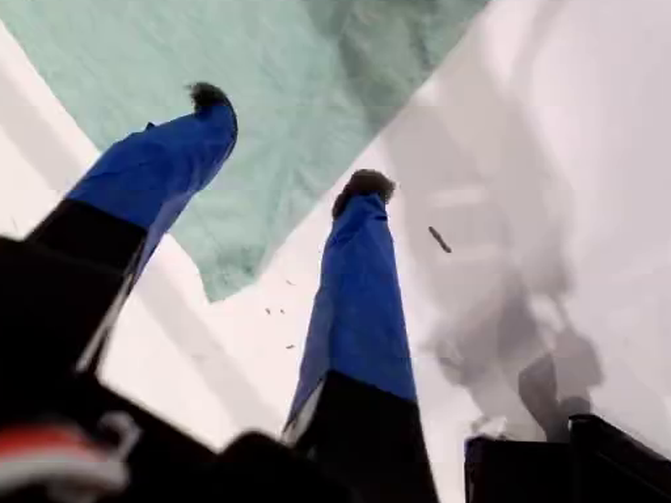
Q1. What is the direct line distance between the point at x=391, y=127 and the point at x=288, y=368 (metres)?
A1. 0.167 metres.

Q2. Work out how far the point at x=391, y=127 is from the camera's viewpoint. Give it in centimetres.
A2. 27.4 centimetres.

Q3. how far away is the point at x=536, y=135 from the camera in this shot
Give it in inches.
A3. 10.0 inches.

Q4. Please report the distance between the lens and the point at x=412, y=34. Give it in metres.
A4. 0.244 metres.

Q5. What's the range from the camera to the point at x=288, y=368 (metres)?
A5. 0.376 metres.

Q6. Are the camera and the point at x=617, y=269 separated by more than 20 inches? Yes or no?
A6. No.

